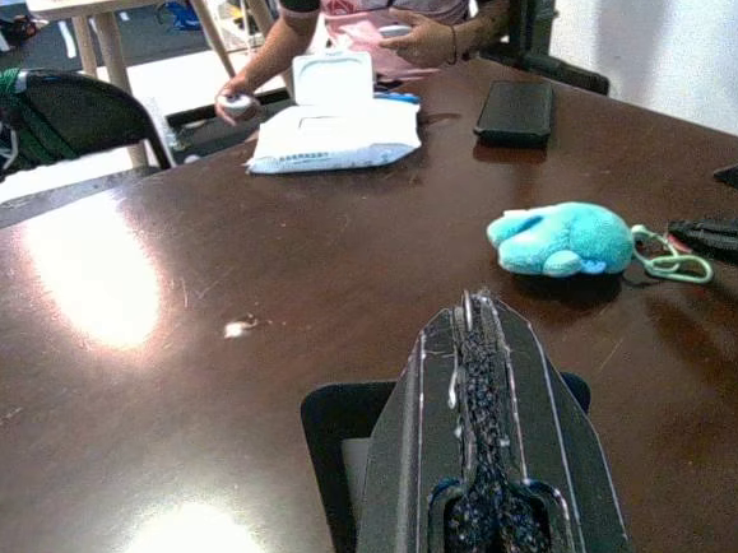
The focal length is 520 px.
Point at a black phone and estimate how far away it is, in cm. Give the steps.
Position in the image: (516, 112)
Endpoints: (482, 111), (550, 115)
Size in the image = sqrt((550 - 482)**2 + (115 - 111)**2) = 68 px
True size ~ 7.2 cm
Distance = focal length * true size / size in the image = 520 * 7.2 / 68 = 55.1 cm
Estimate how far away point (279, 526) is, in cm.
23.7
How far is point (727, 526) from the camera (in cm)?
22.8
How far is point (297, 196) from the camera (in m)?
0.469
